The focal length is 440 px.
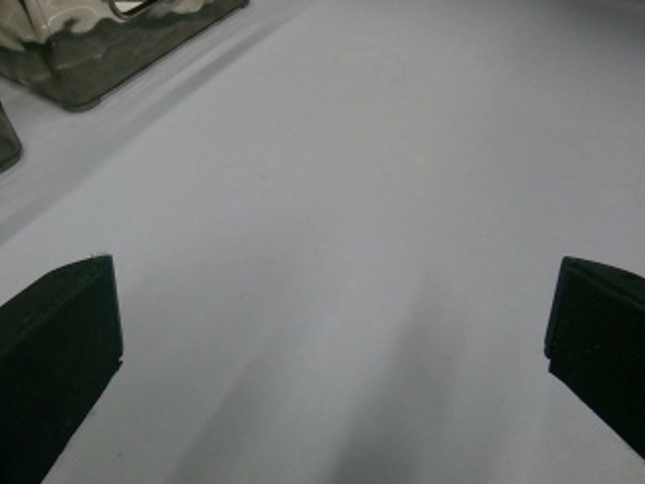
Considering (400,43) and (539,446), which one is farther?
(400,43)

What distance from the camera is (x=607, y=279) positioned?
76 millimetres

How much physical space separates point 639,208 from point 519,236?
0.219 feet

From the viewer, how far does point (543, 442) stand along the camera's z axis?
137mm

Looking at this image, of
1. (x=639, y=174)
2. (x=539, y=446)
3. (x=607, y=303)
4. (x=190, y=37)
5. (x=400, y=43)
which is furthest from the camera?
(x=400, y=43)

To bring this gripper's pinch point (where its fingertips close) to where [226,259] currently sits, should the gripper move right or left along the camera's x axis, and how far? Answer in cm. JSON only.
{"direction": "left", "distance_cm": 3.8}

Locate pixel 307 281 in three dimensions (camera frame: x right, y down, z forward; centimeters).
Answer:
(-0.6, 1.4, 16.0)

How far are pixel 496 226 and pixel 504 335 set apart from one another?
51 millimetres

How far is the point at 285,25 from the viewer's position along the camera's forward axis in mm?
271

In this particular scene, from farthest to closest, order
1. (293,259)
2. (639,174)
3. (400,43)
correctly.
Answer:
(400,43) > (639,174) > (293,259)

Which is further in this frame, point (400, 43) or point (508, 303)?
point (400, 43)

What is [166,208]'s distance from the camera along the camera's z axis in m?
0.17

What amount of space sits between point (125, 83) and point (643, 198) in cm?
25.6

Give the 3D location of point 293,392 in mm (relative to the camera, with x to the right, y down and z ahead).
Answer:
(-9, 47, 136)

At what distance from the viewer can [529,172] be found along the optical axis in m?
0.21

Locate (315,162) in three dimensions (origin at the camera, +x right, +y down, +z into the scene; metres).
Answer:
(-0.004, -0.036, 0.199)

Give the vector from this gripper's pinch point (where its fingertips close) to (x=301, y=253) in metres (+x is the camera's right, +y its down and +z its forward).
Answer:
(-0.011, -0.003, 0.054)

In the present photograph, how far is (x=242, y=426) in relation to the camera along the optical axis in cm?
12.7

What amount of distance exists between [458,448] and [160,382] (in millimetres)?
92

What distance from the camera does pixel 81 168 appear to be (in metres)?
0.18

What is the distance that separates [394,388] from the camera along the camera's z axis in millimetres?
140

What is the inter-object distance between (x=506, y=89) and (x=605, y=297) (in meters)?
0.21

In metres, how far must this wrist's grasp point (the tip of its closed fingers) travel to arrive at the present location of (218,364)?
0.05

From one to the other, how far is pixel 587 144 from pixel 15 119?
0.919 feet

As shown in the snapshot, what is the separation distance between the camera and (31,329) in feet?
0.19

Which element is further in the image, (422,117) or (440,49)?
(440,49)

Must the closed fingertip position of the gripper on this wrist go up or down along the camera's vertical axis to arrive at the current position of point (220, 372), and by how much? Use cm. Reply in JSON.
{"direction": "down", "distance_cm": 3.4}
